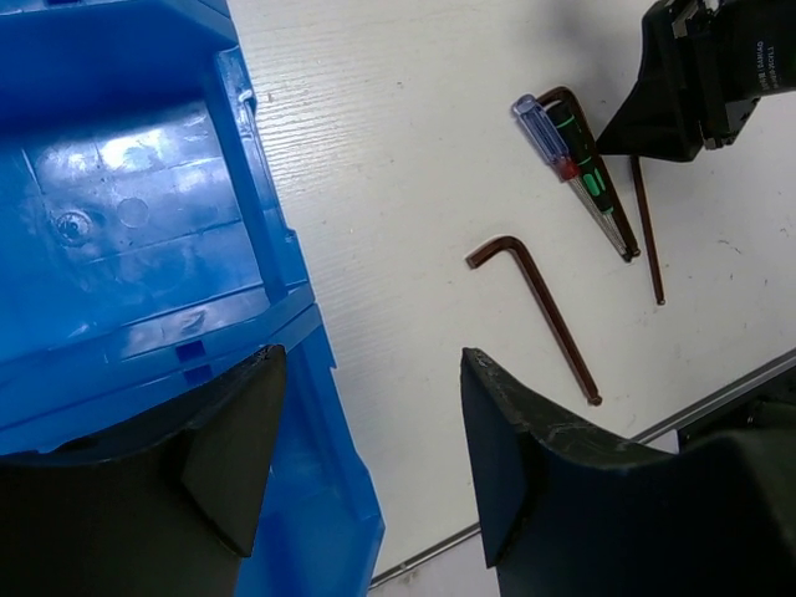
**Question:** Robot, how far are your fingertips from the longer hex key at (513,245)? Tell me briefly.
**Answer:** My estimate: 25.4 centimetres.

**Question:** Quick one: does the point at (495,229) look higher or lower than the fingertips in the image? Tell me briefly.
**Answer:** The point at (495,229) is higher in the image.

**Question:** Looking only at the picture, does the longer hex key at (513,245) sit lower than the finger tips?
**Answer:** No.

